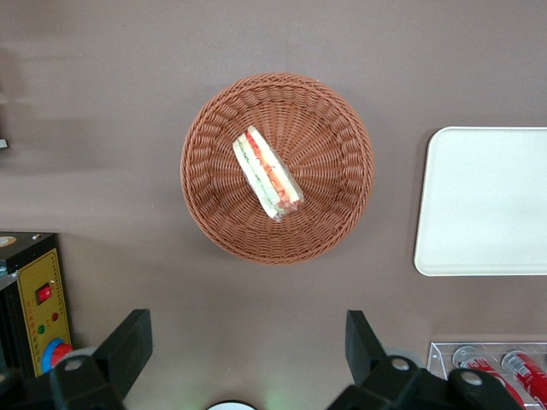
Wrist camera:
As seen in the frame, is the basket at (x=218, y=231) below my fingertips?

no

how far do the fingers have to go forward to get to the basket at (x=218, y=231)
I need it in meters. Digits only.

0.371

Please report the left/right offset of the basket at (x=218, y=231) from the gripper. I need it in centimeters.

7.9 to the left

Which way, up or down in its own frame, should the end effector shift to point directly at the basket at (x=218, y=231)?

down

